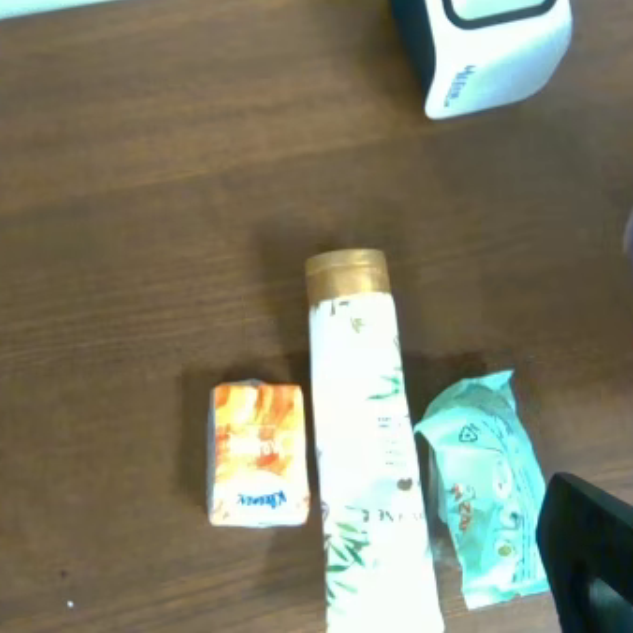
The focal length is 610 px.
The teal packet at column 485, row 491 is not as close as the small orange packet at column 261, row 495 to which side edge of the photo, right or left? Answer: Left.
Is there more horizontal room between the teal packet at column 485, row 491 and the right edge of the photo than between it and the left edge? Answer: No.
